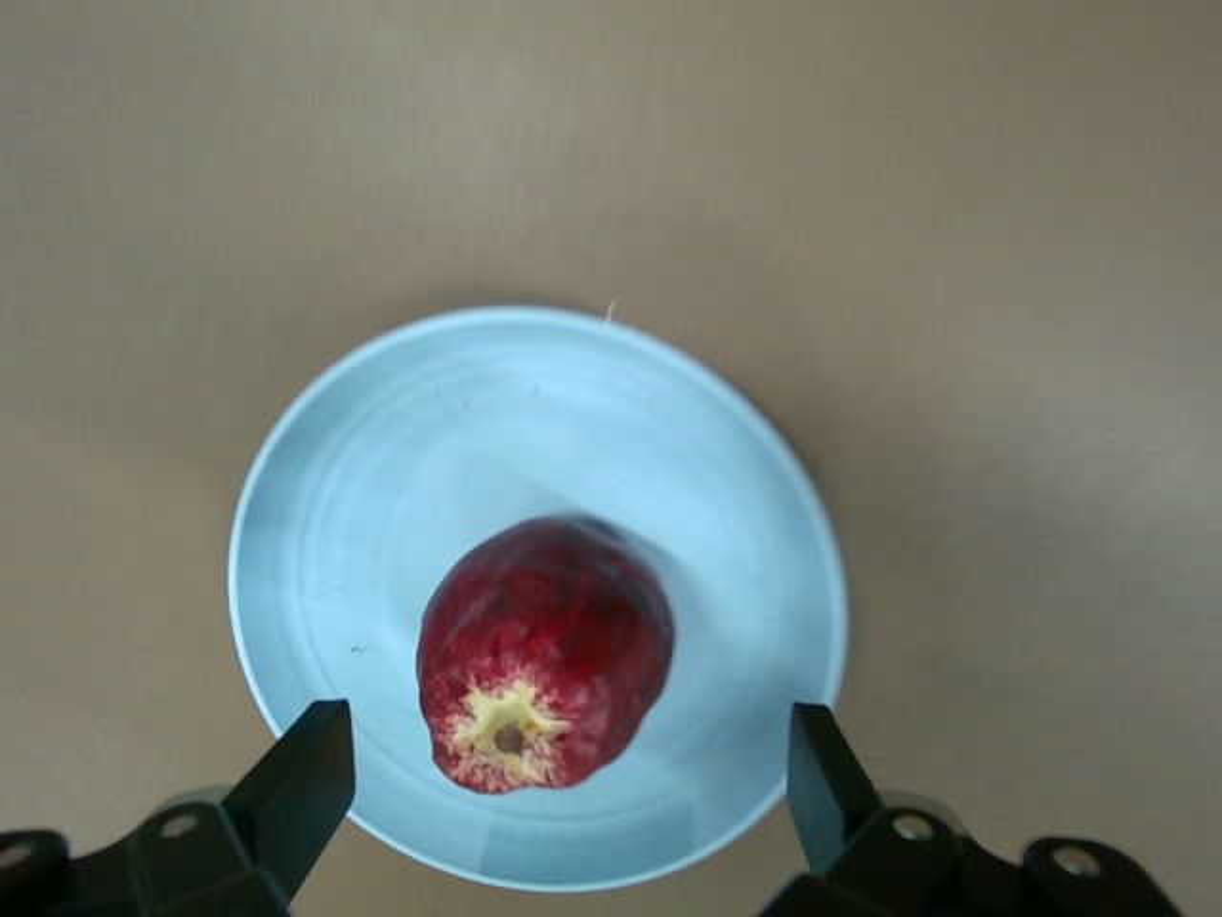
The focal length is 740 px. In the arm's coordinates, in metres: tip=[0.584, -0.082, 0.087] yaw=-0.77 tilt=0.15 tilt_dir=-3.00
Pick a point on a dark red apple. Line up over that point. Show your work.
Dark red apple: at (548, 654)
Going straight down, the gripper lands at: (576, 723)
Offset right in the image ≈ -0.007 m
Offset up in the image ≈ 0.016 m
Image right, in the arm's axes = (cos(yaw), sin(yaw)) = (cos(-0.77), sin(-0.77)) = (0.718, -0.696)
Image up, in the arm's axes = (-sin(yaw), cos(yaw)) = (0.696, 0.718)
Move = offset right × image right + offset up × image up = -0.007 × (0.718, -0.696) + 0.016 × (0.696, 0.718) = (0.006, 0.016) m
Goal = tip + move = (0.584, -0.082) + (0.006, 0.016) = (0.590, -0.066) m
Distance to move = √(0.006² + 0.016²) = 0.017 m
Lined up before moving (within 0.02 m)? 0.017 < 0.02, so yes
